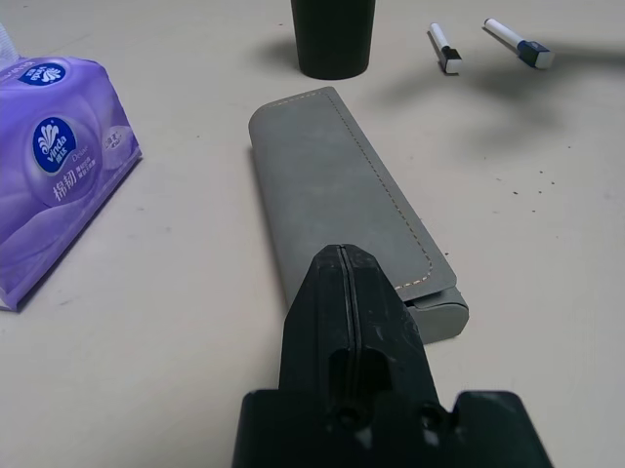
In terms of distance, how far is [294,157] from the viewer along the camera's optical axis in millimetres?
189

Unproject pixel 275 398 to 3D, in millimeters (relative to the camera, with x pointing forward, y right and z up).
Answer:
(60, -6, -25)

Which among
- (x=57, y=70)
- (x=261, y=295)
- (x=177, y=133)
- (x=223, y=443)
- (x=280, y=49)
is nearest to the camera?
(x=223, y=443)

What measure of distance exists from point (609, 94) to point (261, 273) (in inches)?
11.19

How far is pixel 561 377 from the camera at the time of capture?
0.132 meters

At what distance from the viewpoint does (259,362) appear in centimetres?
14.3

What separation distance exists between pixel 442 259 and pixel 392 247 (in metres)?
0.018

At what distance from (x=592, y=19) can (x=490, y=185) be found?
0.320m

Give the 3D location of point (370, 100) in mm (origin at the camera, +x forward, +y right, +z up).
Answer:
(289, 44, 102)

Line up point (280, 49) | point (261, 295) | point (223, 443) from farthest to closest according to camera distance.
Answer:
point (280, 49) → point (261, 295) → point (223, 443)

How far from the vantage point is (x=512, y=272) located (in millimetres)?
166

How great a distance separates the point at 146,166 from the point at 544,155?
0.242m

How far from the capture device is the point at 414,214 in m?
0.148

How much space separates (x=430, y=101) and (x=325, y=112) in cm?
11.1

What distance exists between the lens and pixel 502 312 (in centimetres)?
15.2

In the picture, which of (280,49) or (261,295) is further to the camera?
(280,49)

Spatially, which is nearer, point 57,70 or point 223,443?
point 223,443

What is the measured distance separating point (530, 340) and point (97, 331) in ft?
0.563

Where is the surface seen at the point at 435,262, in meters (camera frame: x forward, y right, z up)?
(0.131, 0.042, -0.009)

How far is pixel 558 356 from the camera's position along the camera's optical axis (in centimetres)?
13.8

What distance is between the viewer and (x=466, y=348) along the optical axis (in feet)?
0.467

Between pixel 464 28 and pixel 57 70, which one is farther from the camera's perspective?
pixel 464 28

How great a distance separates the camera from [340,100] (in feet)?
0.716
